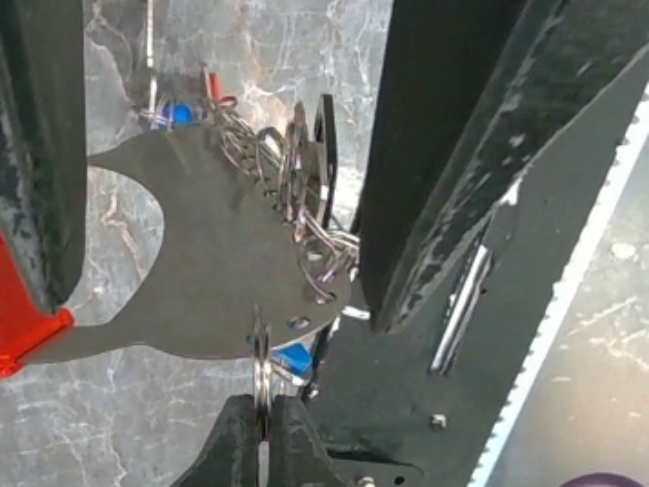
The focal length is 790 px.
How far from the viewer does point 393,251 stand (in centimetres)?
10.0

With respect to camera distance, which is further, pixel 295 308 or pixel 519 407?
pixel 519 407

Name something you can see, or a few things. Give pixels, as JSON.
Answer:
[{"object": "thin metal keyring", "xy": [262, 362]}]

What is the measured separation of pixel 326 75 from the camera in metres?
0.345

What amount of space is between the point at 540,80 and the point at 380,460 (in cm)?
37.9

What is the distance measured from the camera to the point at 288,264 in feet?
0.513

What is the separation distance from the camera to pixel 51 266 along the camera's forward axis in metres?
0.094

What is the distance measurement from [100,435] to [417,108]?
329mm

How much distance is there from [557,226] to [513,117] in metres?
0.342

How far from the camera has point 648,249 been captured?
428mm

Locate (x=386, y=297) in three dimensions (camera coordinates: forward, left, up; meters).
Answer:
(0.104, -0.008, -0.007)

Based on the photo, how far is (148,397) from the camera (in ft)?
1.247

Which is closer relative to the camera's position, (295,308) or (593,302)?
(295,308)

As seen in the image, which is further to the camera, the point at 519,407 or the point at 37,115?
the point at 519,407

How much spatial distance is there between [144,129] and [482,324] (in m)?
0.200

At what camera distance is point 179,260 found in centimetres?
15.9

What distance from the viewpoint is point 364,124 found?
1.175 feet

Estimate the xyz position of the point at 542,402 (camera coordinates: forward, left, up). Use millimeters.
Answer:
(451, -124, -91)
